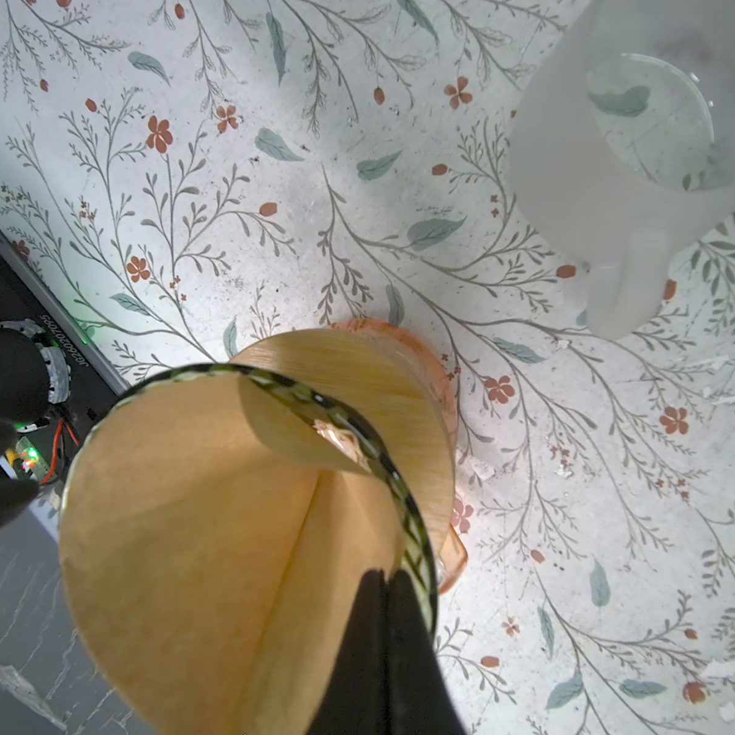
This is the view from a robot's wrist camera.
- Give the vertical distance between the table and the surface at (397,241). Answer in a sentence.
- It's 0 cm up.
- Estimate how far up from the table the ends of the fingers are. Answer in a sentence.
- The drop is 15 cm.
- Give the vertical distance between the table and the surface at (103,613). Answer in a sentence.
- It's 15 cm up.
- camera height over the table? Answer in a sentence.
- The camera is at 23 cm.
